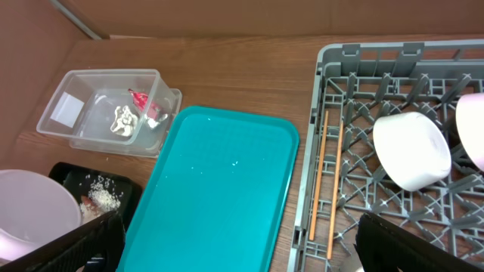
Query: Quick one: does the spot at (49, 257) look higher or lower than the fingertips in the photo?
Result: The spot at (49, 257) is lower in the photo.
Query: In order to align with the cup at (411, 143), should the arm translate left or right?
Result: right
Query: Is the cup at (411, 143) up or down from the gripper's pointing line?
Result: Go down.
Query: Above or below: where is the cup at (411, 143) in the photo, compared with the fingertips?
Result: In the photo, the cup at (411, 143) is above the fingertips.
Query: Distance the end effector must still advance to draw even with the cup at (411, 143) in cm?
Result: Still 22.2 centimeters.
